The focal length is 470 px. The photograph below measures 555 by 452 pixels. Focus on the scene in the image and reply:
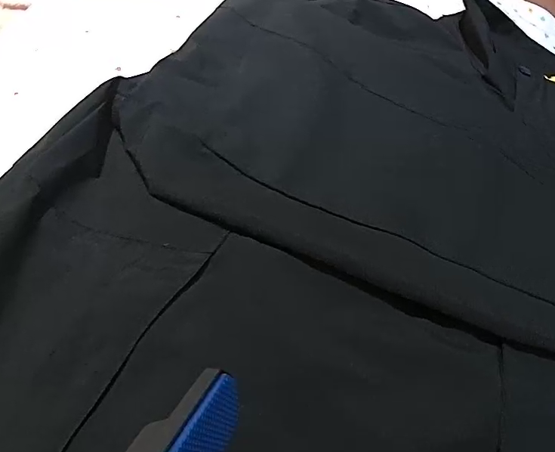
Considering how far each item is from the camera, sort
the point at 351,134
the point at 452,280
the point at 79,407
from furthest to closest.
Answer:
the point at 351,134, the point at 452,280, the point at 79,407

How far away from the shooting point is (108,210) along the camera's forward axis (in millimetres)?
217

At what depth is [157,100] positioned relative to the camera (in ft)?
0.831

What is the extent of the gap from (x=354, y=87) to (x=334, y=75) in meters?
0.016

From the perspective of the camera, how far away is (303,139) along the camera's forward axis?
0.260 meters

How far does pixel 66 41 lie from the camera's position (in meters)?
0.310

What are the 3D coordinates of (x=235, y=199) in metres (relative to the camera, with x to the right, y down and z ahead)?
(-0.021, -0.013, 0.227)

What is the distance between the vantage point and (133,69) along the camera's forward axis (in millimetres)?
299

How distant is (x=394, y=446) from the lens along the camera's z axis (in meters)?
0.162

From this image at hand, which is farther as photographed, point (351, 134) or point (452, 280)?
point (351, 134)

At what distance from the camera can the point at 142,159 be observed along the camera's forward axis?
0.235 metres

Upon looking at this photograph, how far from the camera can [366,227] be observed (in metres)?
0.229

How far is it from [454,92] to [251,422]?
278 millimetres

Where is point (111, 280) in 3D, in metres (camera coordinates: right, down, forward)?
(-0.074, 0.022, 0.193)

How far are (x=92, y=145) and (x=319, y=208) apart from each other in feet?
0.414

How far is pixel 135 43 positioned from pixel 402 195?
0.227 metres

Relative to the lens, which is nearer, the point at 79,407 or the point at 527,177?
the point at 79,407

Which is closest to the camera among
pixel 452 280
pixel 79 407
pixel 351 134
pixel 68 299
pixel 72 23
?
pixel 79 407

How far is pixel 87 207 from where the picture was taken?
0.706 ft

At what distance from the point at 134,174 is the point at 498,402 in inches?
8.24

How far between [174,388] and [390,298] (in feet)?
0.348

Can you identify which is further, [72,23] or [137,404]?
[72,23]

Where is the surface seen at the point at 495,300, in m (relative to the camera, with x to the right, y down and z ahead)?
(0.108, 0.038, 0.211)
